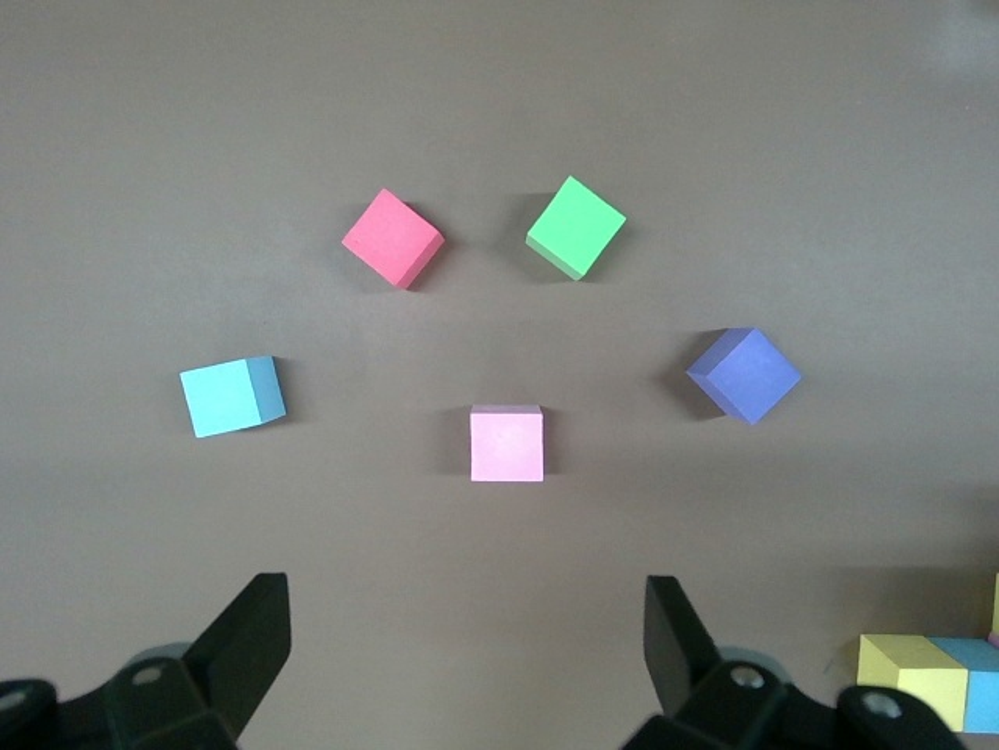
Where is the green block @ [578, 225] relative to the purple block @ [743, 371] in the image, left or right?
left
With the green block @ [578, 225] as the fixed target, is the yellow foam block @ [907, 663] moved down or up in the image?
up
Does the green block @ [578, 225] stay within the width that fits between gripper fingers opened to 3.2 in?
Yep.
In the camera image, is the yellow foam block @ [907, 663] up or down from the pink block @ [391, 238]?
down
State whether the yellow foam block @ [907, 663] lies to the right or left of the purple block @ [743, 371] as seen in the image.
right
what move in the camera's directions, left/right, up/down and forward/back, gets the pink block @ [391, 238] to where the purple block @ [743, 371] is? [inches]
11.9 to the right / 4.4 down / 0.3 forward
